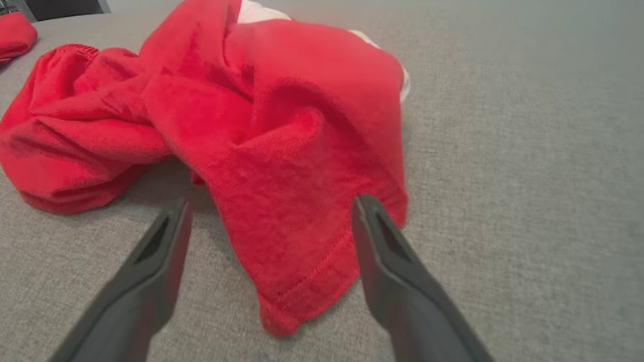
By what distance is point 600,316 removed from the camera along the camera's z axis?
0.473 ft

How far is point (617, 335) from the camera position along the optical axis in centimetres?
14.0

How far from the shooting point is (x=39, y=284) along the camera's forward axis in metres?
0.176

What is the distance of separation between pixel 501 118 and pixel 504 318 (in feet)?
0.361

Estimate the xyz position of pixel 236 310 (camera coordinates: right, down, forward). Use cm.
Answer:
(-3.4, 5.2, 15.7)

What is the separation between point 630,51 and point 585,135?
3.79 inches

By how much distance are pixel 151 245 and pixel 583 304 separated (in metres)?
0.143

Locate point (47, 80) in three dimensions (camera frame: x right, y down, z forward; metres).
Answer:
(-0.177, -0.065, 0.235)

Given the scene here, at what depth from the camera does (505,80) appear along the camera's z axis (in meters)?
0.242

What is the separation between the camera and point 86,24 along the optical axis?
434mm

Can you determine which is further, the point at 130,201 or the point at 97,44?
the point at 97,44

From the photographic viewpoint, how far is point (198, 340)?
0.498ft

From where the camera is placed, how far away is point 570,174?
7.35 inches

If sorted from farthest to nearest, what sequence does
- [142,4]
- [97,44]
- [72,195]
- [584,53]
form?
[142,4]
[97,44]
[584,53]
[72,195]

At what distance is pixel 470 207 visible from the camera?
0.178m

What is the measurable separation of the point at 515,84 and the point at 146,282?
22.9 cm

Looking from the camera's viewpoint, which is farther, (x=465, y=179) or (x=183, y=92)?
(x=465, y=179)

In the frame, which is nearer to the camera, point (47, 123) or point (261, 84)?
point (261, 84)

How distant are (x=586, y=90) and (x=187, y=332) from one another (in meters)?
0.234

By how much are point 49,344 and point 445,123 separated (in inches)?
8.49

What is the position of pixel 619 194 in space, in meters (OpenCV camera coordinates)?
(0.120, 0.005, 0.177)

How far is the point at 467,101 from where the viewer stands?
0.230 metres

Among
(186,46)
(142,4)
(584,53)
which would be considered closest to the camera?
(186,46)
